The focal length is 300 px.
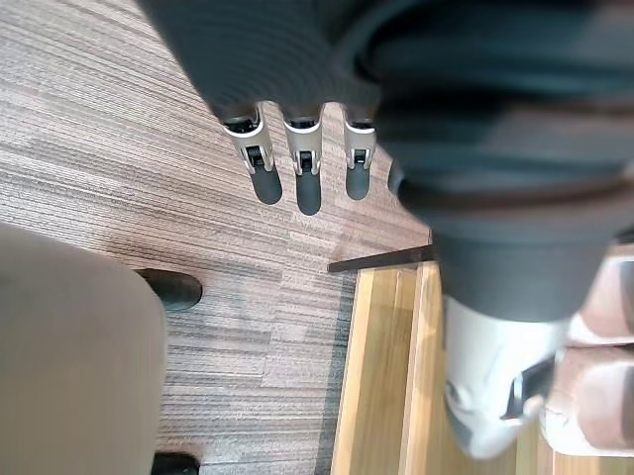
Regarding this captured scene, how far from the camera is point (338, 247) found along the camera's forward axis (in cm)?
66.6

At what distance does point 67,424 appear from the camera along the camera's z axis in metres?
0.144

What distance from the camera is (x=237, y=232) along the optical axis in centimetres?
57.4

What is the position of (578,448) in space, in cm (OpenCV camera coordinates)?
(20.0, 16.0, 23.3)

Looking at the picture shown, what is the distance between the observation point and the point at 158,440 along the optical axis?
0.486 m

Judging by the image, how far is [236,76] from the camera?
7.3 centimetres

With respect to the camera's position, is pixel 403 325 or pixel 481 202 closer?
pixel 481 202

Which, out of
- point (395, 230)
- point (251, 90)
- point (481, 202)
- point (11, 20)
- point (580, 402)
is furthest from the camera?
point (395, 230)

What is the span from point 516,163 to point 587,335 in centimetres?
25.9

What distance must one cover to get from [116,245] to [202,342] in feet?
0.706

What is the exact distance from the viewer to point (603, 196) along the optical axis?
4.9 centimetres

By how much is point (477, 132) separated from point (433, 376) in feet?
1.326

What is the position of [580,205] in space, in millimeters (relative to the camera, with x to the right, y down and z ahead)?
(43, -7, 50)

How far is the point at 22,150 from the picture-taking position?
45.0 centimetres

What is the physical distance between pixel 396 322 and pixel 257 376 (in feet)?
0.932

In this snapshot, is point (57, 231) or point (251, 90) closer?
point (251, 90)

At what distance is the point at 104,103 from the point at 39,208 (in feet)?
0.655

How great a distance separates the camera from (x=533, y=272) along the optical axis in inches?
2.18

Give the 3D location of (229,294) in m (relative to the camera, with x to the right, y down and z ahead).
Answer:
(-0.177, 0.090, 0.556)

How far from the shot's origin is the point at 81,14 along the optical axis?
502mm

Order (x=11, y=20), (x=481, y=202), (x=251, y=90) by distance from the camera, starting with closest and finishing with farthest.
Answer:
1. (x=481, y=202)
2. (x=251, y=90)
3. (x=11, y=20)

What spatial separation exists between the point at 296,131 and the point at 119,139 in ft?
1.702

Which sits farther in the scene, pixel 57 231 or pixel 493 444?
pixel 57 231
